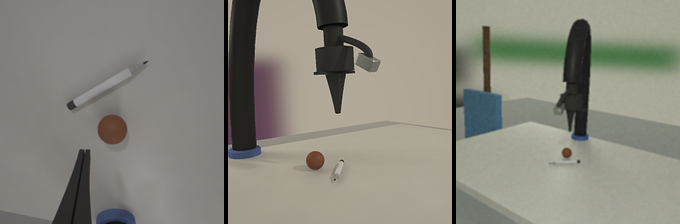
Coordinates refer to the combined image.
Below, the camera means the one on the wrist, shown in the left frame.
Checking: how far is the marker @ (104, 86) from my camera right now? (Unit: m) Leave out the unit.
0.221

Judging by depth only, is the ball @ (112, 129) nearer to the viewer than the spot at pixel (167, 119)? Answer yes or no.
Yes

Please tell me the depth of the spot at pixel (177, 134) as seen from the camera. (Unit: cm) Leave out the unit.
27.5

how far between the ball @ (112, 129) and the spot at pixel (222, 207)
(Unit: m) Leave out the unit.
0.326

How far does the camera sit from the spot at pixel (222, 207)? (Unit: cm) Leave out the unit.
36.9

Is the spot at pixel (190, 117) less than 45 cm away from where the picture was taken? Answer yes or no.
Yes

